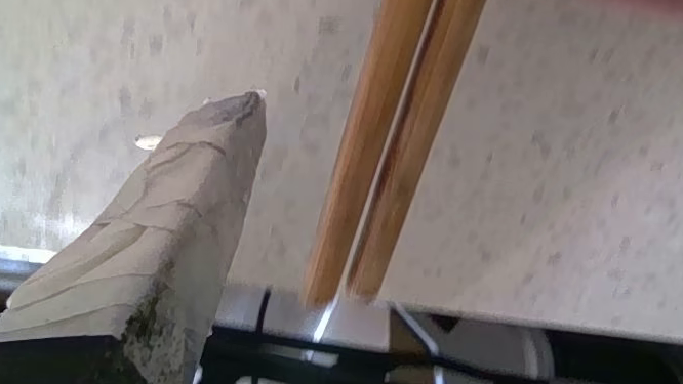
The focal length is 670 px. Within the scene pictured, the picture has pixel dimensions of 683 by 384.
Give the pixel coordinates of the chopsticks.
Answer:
[416, 64]

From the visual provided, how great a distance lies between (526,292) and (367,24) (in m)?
0.125

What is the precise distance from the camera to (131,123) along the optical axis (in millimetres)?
174

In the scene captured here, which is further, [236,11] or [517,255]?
[517,255]

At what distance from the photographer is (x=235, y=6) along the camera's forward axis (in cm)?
14.7

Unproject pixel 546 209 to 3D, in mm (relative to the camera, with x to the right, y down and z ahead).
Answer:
(63, 5, 195)

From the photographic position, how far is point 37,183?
192 mm

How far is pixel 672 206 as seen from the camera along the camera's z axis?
0.192 m

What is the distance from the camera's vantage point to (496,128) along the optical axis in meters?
0.170

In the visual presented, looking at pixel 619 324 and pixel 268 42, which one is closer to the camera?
pixel 268 42

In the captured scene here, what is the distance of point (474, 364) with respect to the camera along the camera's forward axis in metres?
0.393

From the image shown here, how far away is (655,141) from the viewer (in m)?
0.172

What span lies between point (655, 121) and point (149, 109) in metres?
0.130

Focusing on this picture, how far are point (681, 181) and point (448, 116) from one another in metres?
0.077

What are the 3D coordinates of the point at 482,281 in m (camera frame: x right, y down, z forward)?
(0.050, 0.031, 0.225)

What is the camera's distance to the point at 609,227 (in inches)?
7.93
